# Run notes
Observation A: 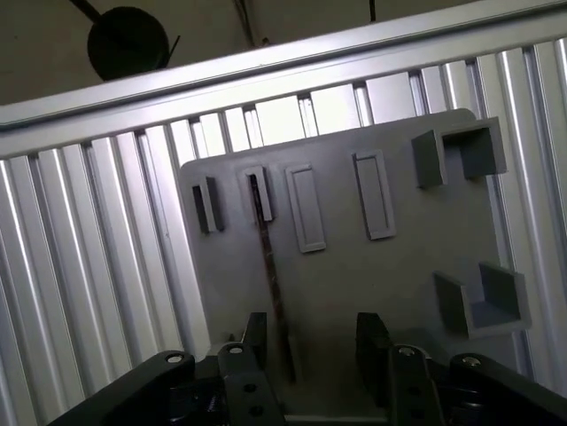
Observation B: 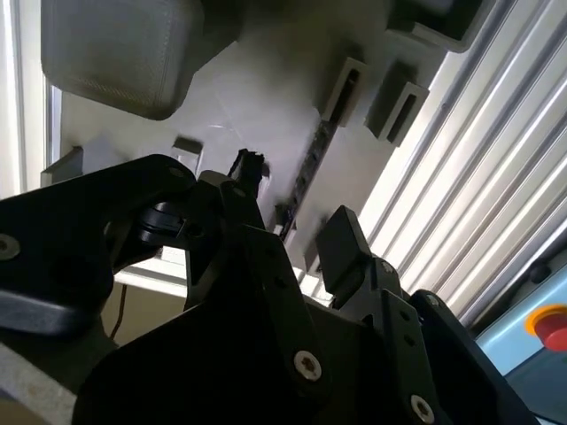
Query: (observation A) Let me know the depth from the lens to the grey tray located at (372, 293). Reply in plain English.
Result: Maybe 24.1cm.
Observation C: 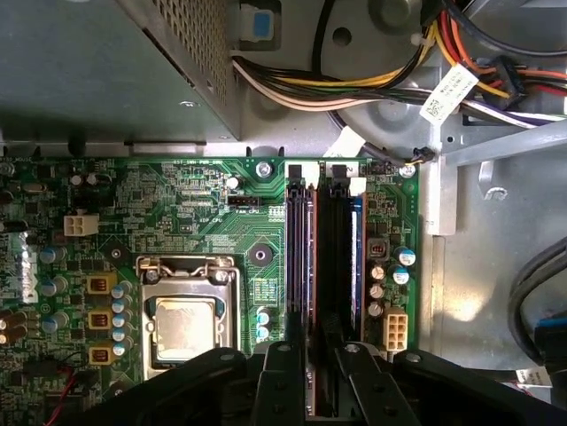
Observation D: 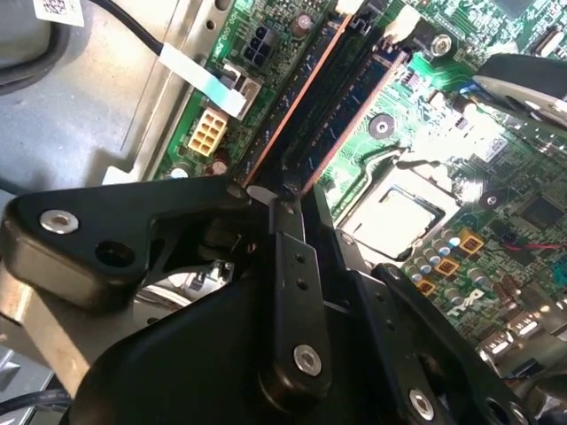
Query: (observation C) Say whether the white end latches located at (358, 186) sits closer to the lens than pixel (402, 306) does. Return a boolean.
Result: True
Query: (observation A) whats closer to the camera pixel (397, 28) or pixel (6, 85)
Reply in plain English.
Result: That would be pixel (397, 28).
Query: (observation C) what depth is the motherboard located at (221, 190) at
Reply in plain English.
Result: That's 17.8cm.
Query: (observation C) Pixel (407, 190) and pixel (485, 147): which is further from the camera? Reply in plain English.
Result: Probably pixel (407, 190).
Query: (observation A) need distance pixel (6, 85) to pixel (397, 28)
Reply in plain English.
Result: Straight line: 127.5cm.
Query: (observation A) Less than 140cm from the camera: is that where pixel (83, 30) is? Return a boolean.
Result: True
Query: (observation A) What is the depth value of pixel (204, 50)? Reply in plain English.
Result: Maybe 103.5cm.
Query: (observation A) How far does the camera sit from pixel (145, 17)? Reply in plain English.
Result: About 101.3cm.
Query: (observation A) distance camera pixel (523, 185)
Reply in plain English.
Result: I'd say 24.4cm.
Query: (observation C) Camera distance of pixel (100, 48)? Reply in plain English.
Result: Roughly 6.8cm from the viewpoint.
